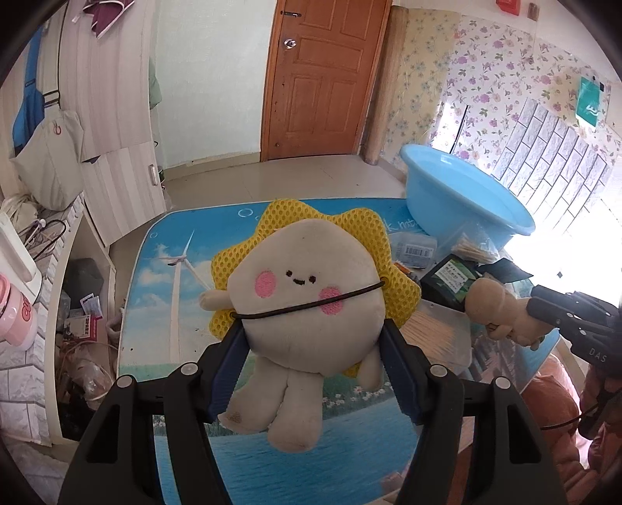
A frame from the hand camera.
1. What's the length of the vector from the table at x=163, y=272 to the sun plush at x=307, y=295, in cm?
19.4 cm or so.
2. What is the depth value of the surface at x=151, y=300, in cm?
Close to 19.1 cm.
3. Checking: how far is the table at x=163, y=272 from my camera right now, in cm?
21.6 cm, roughly.
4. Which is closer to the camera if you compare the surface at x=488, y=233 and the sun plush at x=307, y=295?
The sun plush at x=307, y=295 is the nearer one.
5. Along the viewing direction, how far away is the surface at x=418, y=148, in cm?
Estimated at 35.5 cm.
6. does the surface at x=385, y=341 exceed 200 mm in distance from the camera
no
